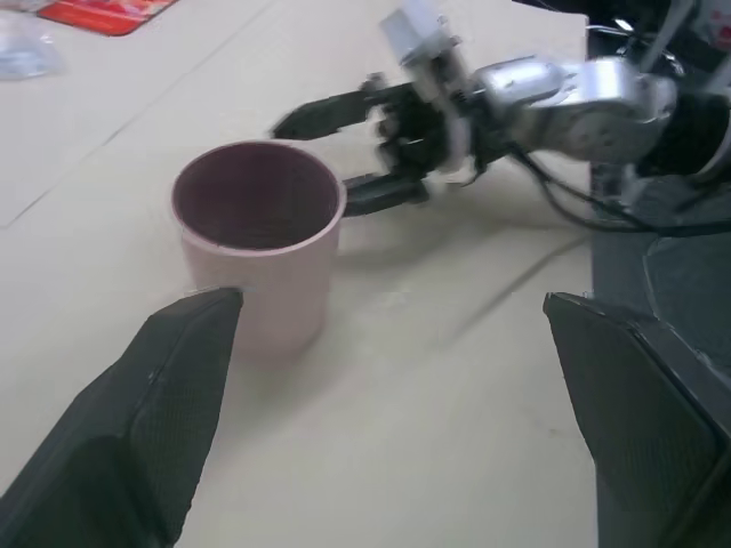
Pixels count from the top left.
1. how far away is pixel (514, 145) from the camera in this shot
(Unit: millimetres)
313 millimetres
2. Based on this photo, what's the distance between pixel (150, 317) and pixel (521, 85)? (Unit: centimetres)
28.6 centimetres
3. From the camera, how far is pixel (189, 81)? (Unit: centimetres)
44.1 centimetres
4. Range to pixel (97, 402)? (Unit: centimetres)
6.0 centimetres
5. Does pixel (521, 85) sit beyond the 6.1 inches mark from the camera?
Yep
